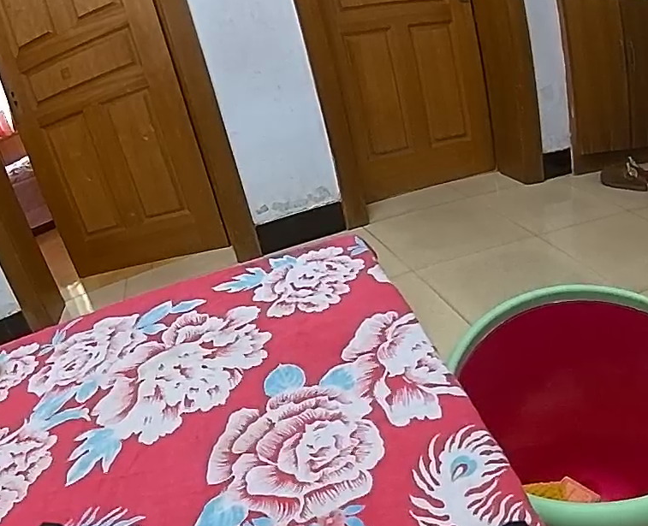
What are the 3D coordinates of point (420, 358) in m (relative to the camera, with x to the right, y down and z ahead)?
(0.069, 0.067, 0.367)

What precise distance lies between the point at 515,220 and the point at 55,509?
1.907 m

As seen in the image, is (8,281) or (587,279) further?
(8,281)

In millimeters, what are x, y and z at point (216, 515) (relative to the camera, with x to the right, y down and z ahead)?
(-61, 142, 269)

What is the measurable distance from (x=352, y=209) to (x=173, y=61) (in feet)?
3.000

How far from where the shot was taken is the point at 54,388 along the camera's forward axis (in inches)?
17.29

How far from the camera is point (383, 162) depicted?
2309mm

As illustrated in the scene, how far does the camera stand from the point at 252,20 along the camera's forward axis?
1.731 m

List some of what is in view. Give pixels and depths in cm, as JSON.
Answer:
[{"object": "red floral tablecloth", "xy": [194, 471], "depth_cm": 30.4}]

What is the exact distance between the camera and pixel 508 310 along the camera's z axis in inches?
17.02

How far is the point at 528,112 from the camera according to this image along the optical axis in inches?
85.53

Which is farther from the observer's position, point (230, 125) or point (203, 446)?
point (230, 125)

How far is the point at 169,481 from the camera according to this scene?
0.298 meters

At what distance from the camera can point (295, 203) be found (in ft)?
6.679

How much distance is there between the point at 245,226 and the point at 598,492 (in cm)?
169.3

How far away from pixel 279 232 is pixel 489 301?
910mm

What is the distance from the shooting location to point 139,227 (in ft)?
7.241

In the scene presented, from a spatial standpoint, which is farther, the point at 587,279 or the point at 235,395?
the point at 587,279
